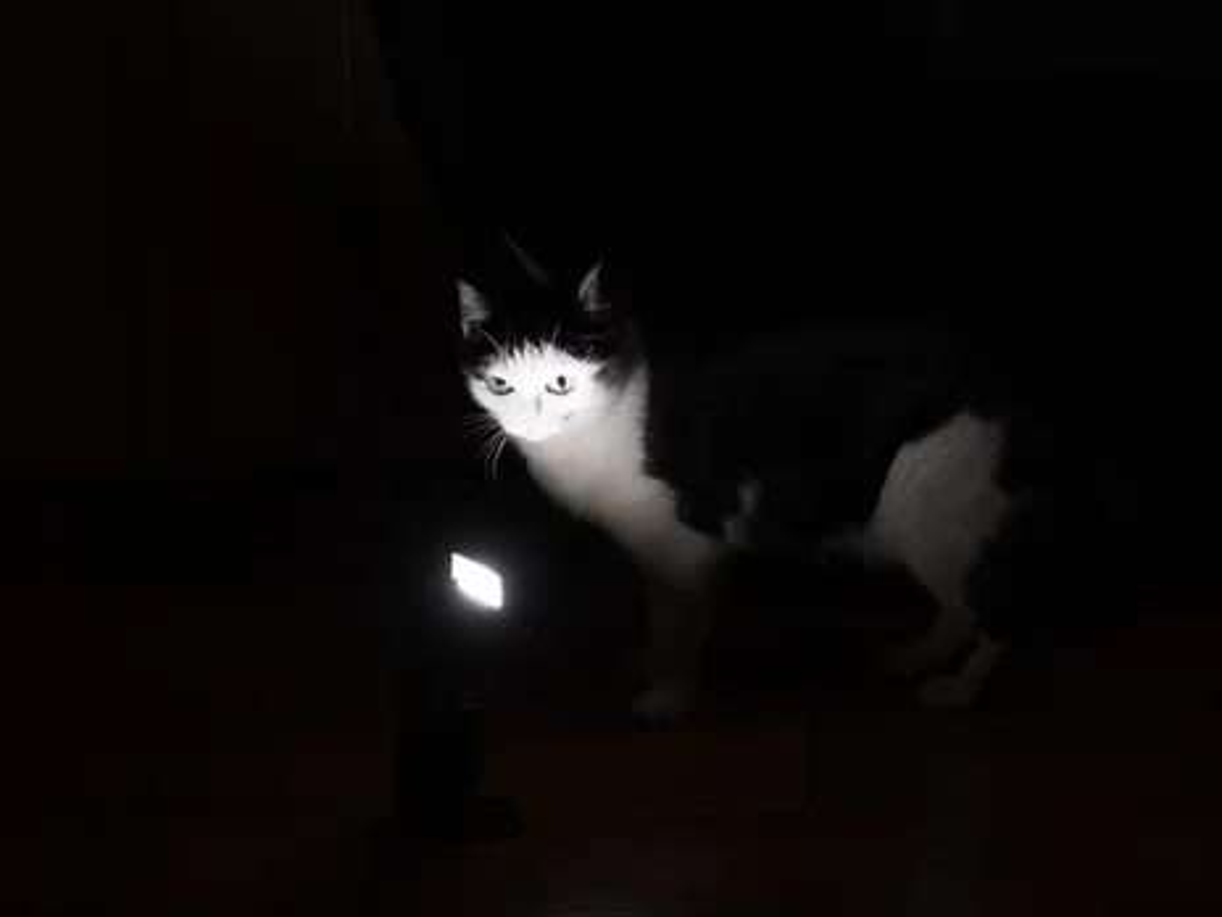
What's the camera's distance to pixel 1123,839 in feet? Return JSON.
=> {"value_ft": 5.5}
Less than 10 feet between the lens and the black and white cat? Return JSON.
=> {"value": true}
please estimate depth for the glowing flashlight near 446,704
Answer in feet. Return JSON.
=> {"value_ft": 5.5}
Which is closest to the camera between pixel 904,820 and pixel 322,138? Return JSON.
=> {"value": "pixel 904,820"}
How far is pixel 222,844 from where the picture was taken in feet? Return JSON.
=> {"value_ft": 5.6}
